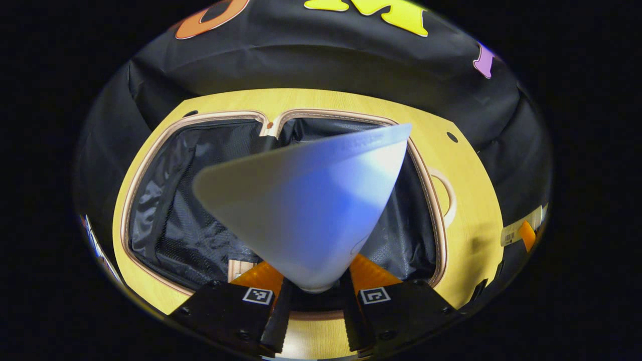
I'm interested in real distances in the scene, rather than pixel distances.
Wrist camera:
The vector from pixel (316, 136) to pixel (410, 103) has a length of 43 cm.
The z-distance from the camera to pixel (316, 136) is 28 cm.
The photo places pixel (434, 158) at a depth of 33 cm.
When pixel (290, 113) and pixel (410, 103) are compared by camera distance, the farther is pixel (410, 103).
